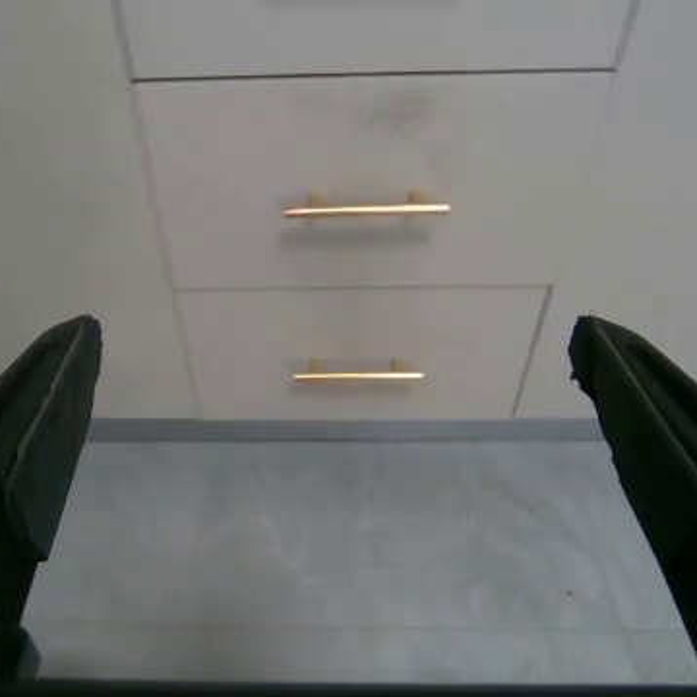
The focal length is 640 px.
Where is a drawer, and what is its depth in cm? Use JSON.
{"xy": [454, 332], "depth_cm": 73.5}
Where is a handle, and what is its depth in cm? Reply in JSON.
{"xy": [419, 206], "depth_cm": 60.7}
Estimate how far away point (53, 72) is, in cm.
53.9
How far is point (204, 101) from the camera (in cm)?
55.3
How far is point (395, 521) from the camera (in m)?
0.843
